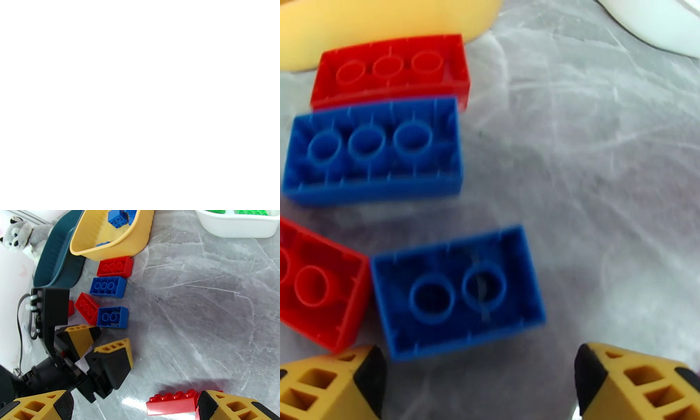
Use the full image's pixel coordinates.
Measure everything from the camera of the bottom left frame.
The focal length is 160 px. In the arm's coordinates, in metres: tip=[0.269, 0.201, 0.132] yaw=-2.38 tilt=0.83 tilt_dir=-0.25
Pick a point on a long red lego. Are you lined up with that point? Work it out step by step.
Long red lego: pixel (172, 402)
Going straight down, the gripper lands at: (183, 375)
Offset right in the picture ≈ -0.005 m
Offset up in the picture ≈ -0.028 m
Picture right, in the arm's axes = (cos(yaw), sin(yaw)) = (cos(-2.38), sin(-2.38)) = (-0.724, -0.690)
Picture up, in the arm's axes = (-sin(yaw), cos(yaw)) = (0.690, -0.724)
Move = offset right * picture right + offset up * picture up = -0.005 * (-0.724, -0.690) + (-0.028) * (0.690, -0.724) = (-0.016, 0.024) m
New position = tip + move = (0.269, 0.201) + (-0.016, 0.024) = (0.253, 0.225) m
Length of the move = sqrt((-0.016)^2 + 0.024^2) = 0.029 m
Lined up (within 0.02 m)? 0.029 >= 0.02, so no
